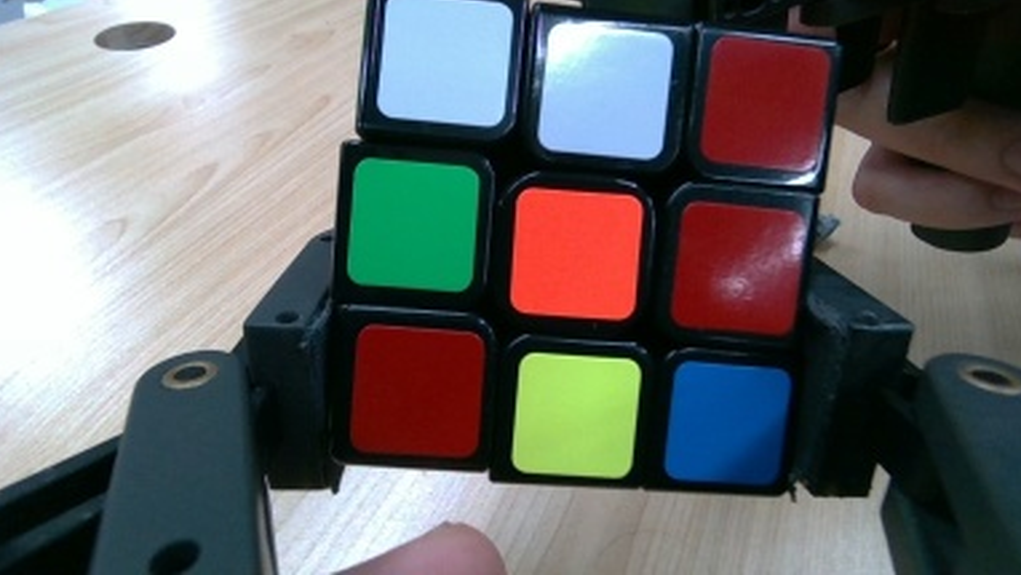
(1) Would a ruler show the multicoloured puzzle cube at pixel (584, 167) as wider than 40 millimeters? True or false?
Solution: true
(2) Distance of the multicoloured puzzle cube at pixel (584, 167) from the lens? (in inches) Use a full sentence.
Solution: The estimated depth of the multicoloured puzzle cube at pixel (584, 167) from the camera is 3.0 inches.
